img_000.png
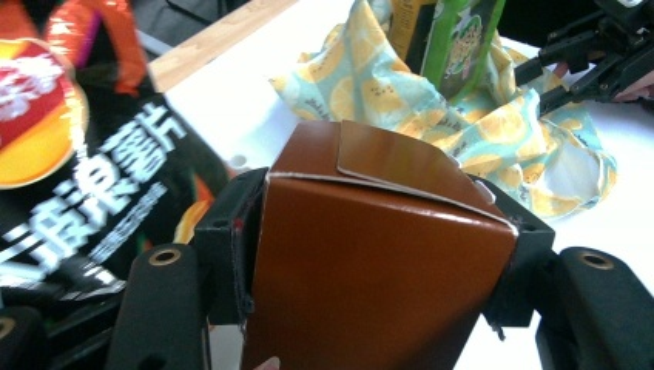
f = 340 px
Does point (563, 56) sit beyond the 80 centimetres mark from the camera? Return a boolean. false
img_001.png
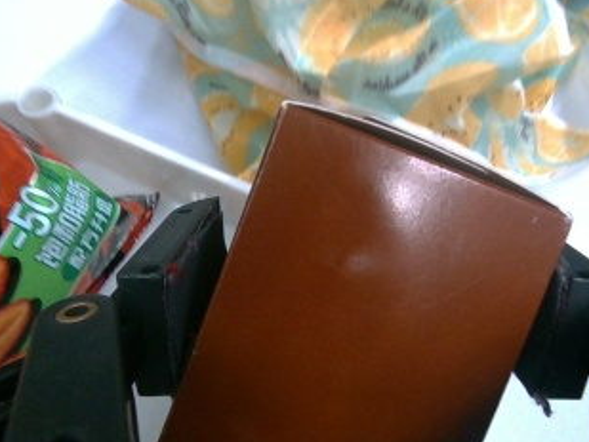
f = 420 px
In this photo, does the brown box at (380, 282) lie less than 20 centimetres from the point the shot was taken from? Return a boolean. true
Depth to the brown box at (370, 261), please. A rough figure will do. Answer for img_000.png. 7 centimetres
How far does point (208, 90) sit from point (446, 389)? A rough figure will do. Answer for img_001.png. 18 centimetres
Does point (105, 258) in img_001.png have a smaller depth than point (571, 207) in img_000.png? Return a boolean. true
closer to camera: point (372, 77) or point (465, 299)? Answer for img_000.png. point (465, 299)
